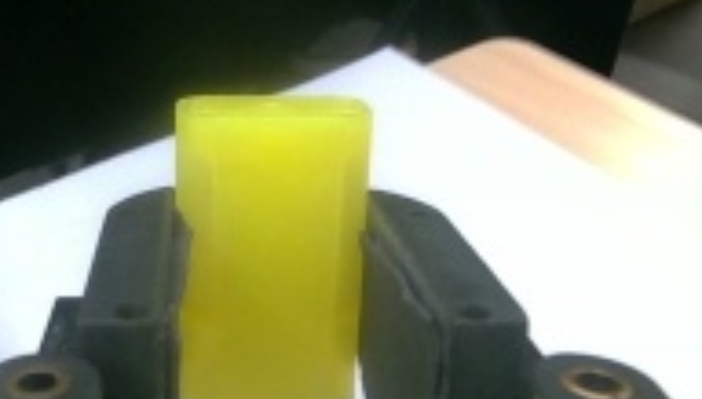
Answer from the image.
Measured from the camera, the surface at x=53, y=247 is forty-one centimetres away.
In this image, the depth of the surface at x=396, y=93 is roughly fifty-one centimetres.
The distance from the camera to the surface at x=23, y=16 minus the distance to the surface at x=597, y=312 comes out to thirty-nine centimetres.
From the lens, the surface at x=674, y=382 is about thirty-three centimetres away.
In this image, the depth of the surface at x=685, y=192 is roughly forty-six centimetres.
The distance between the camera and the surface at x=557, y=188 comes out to forty-three centimetres.
